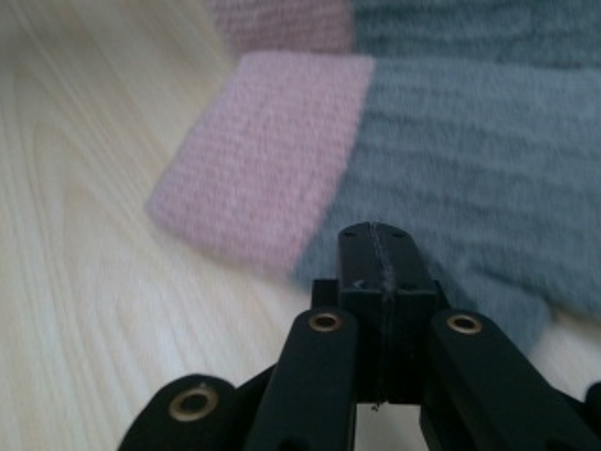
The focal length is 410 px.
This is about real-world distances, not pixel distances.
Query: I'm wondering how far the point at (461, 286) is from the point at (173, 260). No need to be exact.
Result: 9 centimeters
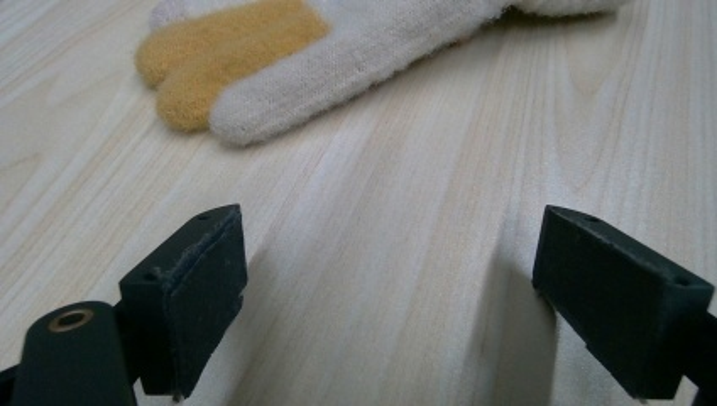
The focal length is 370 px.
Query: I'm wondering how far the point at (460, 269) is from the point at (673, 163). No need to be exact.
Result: 9 centimeters
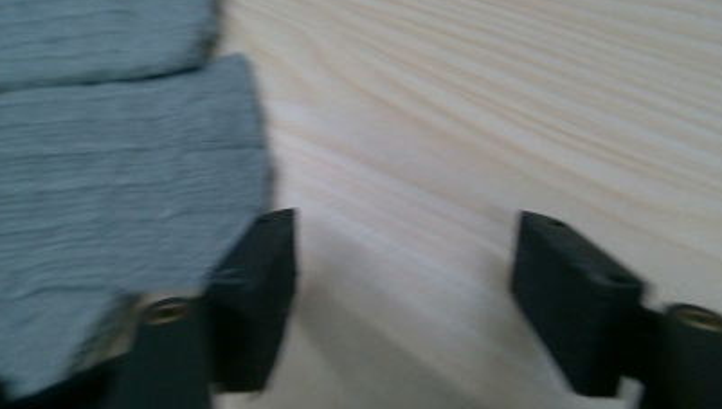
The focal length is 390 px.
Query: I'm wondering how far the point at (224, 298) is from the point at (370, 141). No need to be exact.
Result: 8 centimeters
